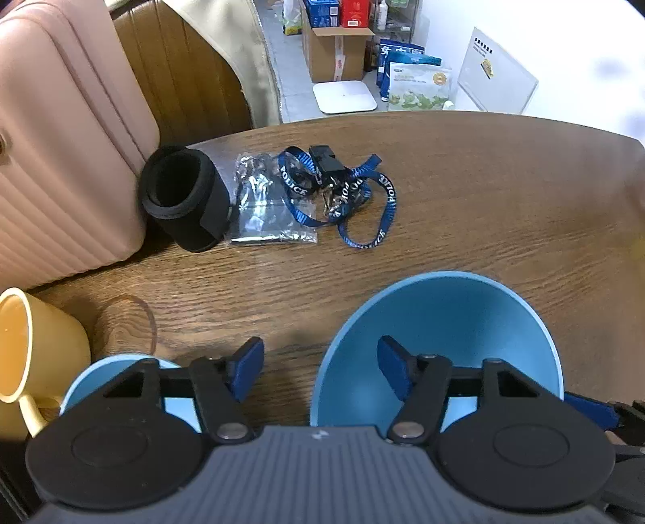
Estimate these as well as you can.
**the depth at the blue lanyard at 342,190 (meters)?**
Around 0.25 meters.

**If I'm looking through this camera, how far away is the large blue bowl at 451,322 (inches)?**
Its depth is about 7 inches.

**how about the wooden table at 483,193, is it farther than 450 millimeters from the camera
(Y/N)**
N

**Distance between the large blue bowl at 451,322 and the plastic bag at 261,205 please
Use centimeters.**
Looks like 18 centimeters.

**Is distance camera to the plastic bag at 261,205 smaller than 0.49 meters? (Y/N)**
Y

